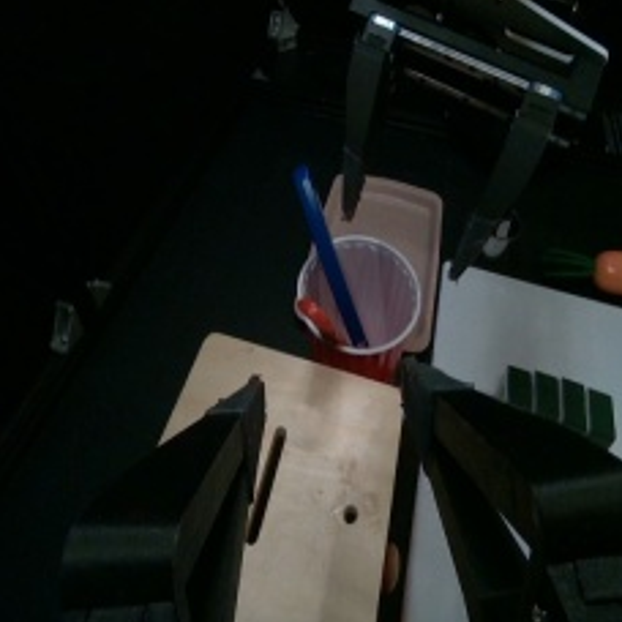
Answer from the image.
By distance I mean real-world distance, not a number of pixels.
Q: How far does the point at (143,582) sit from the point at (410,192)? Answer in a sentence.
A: Going straight from the point at (410,192) to the point at (143,582) covers 52.2 cm.
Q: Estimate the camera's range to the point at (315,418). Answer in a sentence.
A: The point at (315,418) sits 27.5 cm from the camera.
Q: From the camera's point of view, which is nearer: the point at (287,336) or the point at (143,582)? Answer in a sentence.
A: Of the point at (287,336) and the point at (143,582), the lower depth value goes to the point at (143,582).
